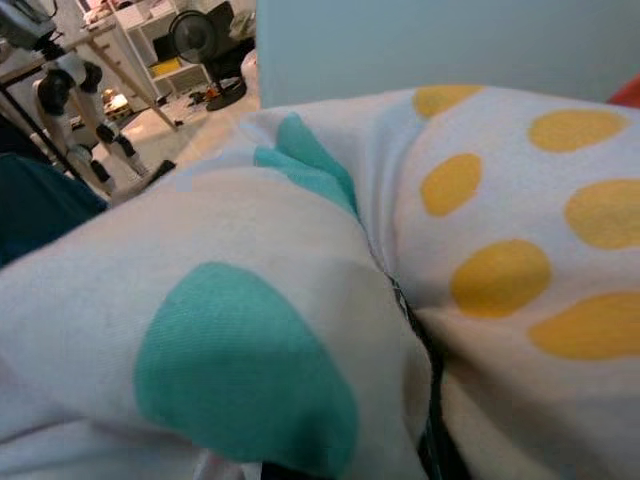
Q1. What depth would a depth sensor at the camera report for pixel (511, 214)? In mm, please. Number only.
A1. 69

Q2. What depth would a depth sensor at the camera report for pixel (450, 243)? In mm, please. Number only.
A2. 76

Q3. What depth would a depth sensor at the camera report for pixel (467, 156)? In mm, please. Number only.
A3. 77

